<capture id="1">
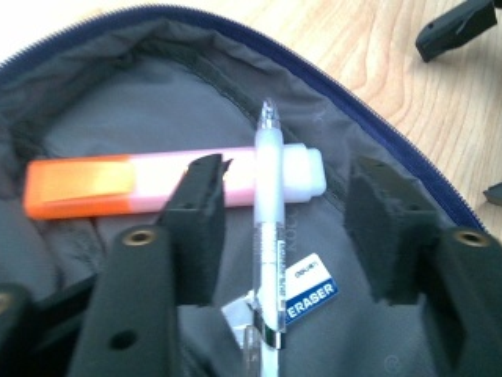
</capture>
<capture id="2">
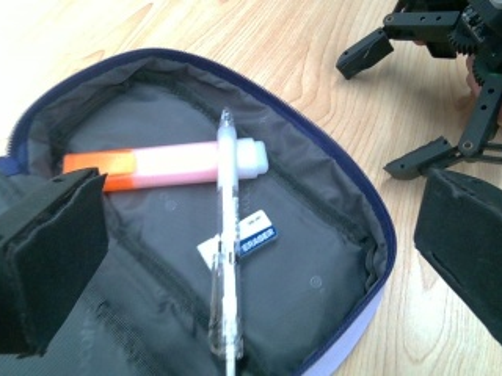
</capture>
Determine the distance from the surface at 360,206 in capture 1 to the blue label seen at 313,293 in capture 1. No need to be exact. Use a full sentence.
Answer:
The actual distance between the surface at 360,206 in capture 1 and the blue label seen at 313,293 in capture 1 is close to 49 mm.
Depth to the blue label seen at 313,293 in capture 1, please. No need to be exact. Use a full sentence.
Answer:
The distance between the lens and the blue label seen at 313,293 in capture 1 is 130 mm.
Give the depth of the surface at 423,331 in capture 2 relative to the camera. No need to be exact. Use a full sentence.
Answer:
The surface at 423,331 in capture 2 sits 194 mm from the camera.
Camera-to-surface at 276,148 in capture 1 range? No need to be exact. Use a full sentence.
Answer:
The estimated depth of the surface at 276,148 in capture 1 from the camera is 139 mm.
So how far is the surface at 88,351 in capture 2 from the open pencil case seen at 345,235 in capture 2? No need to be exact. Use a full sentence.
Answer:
Measured in 3D, the distance from the surface at 88,351 in capture 2 to the open pencil case seen at 345,235 in capture 2 is 147 mm.
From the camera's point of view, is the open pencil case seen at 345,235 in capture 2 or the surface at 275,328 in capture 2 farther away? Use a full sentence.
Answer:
When the surface at 275,328 in capture 2 and the open pencil case seen at 345,235 in capture 2 are compared by camera distance, the farther is the open pencil case seen at 345,235 in capture 2.
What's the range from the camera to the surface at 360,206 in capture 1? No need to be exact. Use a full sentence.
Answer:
From the lens, the surface at 360,206 in capture 1 is about 96 mm away.
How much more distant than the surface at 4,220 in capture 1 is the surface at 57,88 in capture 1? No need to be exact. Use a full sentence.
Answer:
Behind the surface at 4,220 in capture 1, at a greater camera distance, sits the surface at 57,88 in capture 1, by 29 mm.
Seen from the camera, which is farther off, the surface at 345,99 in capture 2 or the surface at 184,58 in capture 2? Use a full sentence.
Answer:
Measured from the camera, the farther of the surface at 345,99 in capture 2 and the surface at 184,58 in capture 2 is the surface at 345,99 in capture 2.
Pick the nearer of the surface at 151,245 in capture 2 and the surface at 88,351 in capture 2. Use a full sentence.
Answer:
Weighing the surface at 151,245 in capture 2 against the surface at 88,351 in capture 2 for camera distance, the nearer is the surface at 88,351 in capture 2.
